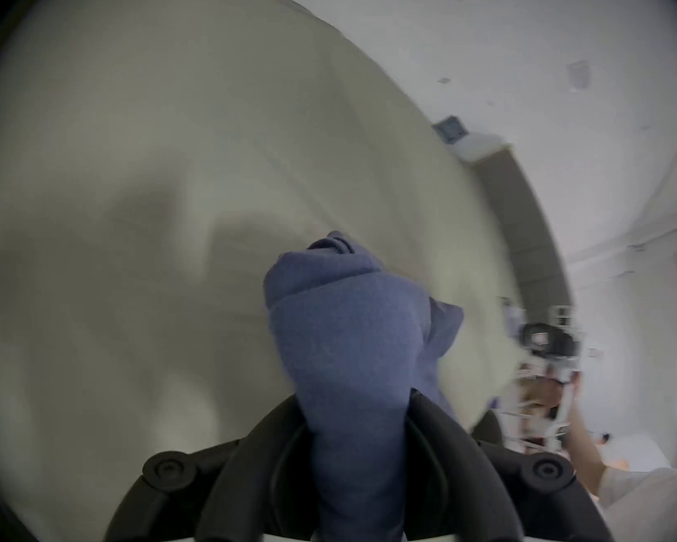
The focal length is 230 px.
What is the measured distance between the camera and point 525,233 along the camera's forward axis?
93.7 cm

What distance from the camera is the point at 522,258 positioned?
93.6cm

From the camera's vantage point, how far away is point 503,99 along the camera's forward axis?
0.78 metres

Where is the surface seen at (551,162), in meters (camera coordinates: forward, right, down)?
(1.109, 1.541, -0.826)

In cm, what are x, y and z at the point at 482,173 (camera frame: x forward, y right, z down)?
(117.3, 86.4, -60.6)

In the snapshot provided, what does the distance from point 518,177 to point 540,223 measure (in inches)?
12.27

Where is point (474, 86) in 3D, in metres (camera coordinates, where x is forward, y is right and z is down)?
(0.759, 0.621, -0.899)

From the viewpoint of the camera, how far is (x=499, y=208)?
106.8 cm

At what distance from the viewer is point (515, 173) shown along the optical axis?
1008mm

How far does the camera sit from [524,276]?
0.92 metres

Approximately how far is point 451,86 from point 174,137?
1.19 m

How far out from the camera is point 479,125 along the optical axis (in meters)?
0.98

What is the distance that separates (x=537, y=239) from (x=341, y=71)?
3.771ft

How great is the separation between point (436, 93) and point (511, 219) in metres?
0.76

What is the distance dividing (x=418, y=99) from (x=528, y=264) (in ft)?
3.21

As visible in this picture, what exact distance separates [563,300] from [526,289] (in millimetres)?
206

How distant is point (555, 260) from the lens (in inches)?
31.47

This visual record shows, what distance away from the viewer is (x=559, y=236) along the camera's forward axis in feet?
2.70
